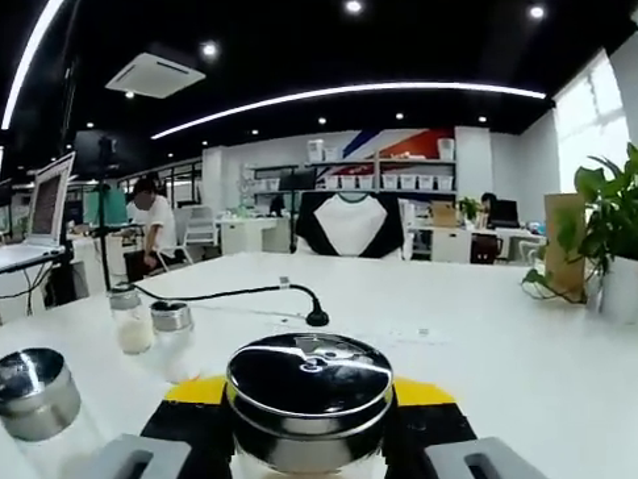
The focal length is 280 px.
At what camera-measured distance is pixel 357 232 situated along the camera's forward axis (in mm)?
1189

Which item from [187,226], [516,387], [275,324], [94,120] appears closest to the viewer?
[516,387]

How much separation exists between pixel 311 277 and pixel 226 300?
25.5 cm

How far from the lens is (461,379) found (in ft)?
0.82

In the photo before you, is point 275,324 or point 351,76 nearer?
point 275,324

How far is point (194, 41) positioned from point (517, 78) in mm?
4025

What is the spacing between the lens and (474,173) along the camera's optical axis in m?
4.16

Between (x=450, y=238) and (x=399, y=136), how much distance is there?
3.15 metres

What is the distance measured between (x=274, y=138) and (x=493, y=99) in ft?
14.53

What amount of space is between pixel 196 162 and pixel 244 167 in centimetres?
114.4

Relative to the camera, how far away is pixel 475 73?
2.83 meters

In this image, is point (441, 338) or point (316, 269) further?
point (316, 269)

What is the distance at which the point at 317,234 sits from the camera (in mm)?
1196

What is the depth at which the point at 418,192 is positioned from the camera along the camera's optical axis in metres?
4.50

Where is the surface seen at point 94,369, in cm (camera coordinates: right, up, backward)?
(-27.9, -15.7, -23.1)

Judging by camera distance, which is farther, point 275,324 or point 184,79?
point 184,79

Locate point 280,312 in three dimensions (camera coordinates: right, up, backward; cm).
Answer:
(-6.6, -12.7, -46.8)

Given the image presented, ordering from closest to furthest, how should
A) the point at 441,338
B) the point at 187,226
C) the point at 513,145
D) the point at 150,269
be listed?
the point at 441,338 → the point at 150,269 → the point at 187,226 → the point at 513,145

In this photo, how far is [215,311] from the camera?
18.38 inches

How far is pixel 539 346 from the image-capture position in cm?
28.4

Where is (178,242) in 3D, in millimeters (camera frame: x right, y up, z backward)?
(-1300, -18, -2339)

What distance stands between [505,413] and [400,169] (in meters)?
4.96

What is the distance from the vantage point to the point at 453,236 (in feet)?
7.83
